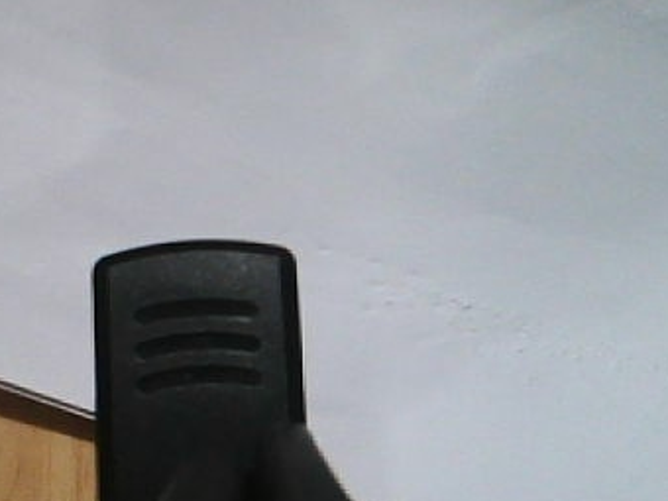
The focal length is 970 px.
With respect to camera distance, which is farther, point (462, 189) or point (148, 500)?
point (462, 189)

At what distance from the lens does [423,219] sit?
25.5 centimetres

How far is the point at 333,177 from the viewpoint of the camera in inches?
10.22

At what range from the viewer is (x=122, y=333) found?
0.458 ft

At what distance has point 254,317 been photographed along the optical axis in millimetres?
141

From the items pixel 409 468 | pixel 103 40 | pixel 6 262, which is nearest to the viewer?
pixel 409 468

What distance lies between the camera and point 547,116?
27.1 centimetres

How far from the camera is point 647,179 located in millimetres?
263

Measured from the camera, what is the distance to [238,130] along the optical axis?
266 mm

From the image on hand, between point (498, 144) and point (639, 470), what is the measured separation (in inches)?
3.58

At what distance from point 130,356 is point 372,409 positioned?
0.336ft

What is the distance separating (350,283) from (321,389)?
29 millimetres

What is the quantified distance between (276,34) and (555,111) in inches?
3.21

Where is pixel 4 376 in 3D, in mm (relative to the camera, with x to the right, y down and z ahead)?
(-79, 30, 226)

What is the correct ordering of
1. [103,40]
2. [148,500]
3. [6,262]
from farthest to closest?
1. [103,40]
2. [6,262]
3. [148,500]

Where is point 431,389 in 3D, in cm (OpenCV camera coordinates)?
(2.3, 3.3, 23.3)

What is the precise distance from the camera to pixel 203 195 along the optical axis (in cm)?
25.6

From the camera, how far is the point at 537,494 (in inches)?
8.79

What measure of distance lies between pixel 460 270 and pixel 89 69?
0.120 m

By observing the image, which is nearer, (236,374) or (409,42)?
(236,374)

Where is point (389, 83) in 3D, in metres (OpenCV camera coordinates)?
(0.015, -0.047, 0.275)

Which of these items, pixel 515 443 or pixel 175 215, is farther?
pixel 175 215

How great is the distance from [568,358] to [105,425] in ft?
0.444
